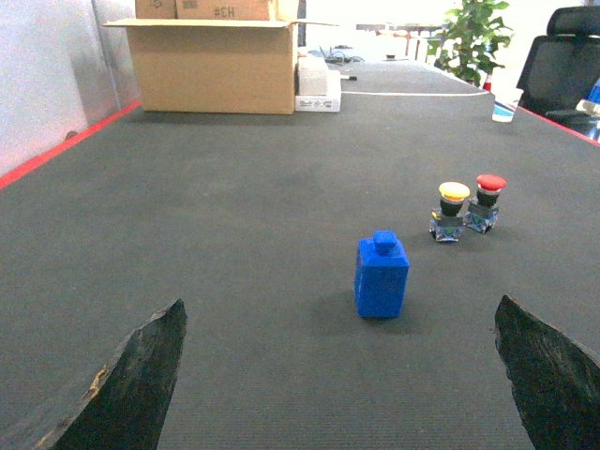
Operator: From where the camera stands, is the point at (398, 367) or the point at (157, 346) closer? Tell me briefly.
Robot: It's the point at (157, 346).
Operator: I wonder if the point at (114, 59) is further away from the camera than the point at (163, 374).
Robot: yes
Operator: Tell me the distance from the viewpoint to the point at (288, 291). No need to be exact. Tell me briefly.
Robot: Maybe 45 centimetres.
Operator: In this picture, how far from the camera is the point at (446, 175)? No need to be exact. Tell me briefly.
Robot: Close to 76 centimetres.
